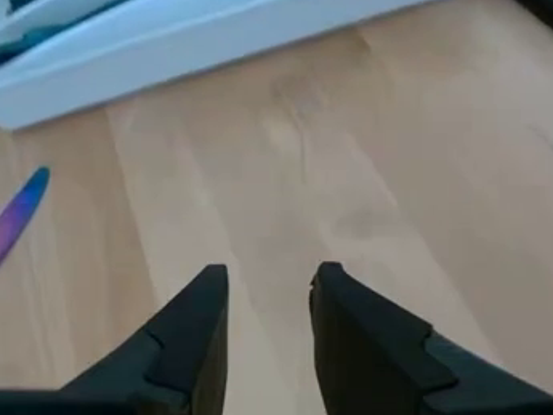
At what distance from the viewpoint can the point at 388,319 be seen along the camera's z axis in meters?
0.081

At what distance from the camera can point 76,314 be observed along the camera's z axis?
26.7 cm

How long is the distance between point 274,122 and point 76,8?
0.196 metres

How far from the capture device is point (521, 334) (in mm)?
252

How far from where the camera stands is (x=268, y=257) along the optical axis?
11.06 inches

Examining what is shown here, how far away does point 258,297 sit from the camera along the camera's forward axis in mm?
269

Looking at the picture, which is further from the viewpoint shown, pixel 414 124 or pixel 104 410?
pixel 414 124

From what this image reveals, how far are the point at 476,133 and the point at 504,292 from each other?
0.336 feet

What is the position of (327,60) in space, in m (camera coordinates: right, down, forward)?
(0.035, -0.103, 0.364)

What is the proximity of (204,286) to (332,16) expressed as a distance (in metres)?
0.311

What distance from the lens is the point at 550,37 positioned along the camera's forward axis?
361mm

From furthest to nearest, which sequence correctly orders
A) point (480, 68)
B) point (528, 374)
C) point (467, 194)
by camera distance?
point (480, 68) > point (467, 194) > point (528, 374)

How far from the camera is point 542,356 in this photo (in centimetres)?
24.6

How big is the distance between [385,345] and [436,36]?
34.2 cm

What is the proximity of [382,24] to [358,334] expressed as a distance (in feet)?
1.129

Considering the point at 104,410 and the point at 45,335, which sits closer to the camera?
the point at 104,410

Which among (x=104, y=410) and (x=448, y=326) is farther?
(x=448, y=326)

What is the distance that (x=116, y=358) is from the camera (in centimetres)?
6.4

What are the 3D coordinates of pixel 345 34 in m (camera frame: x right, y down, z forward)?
(0.049, -0.126, 0.379)

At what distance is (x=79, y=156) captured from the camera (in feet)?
1.081

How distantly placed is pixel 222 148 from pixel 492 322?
7.00 inches

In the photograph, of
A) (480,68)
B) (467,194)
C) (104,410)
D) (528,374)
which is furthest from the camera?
(480,68)

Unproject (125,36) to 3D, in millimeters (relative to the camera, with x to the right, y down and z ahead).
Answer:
(-109, -124, 360)
